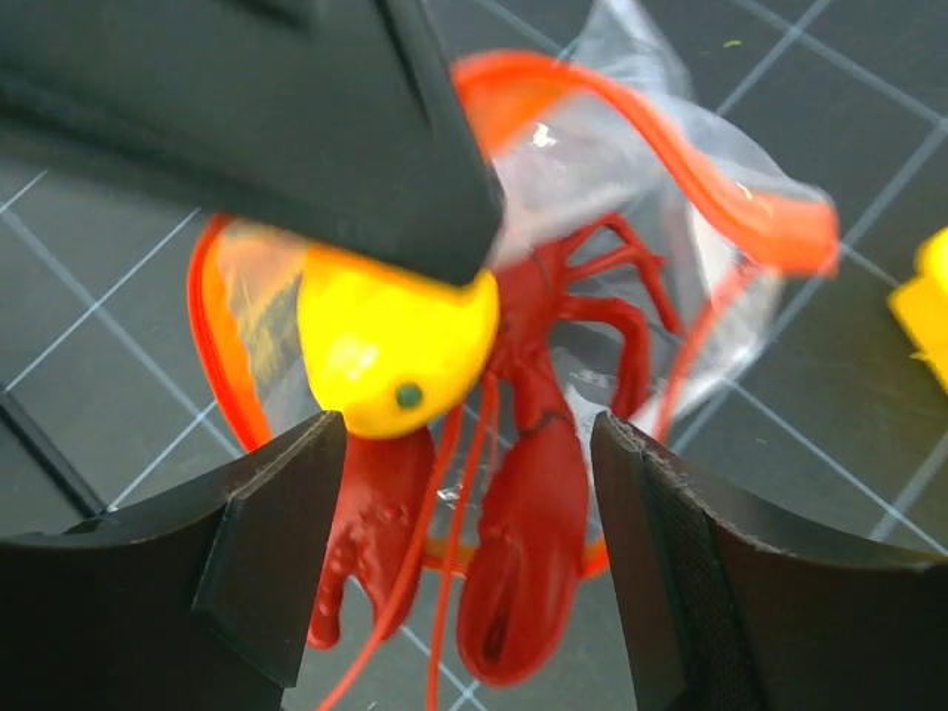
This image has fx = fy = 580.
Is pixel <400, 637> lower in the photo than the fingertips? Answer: Yes.
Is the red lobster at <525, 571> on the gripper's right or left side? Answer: It's right for the red lobster at <525, 571>.
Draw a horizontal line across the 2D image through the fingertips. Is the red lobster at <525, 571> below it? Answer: Yes.
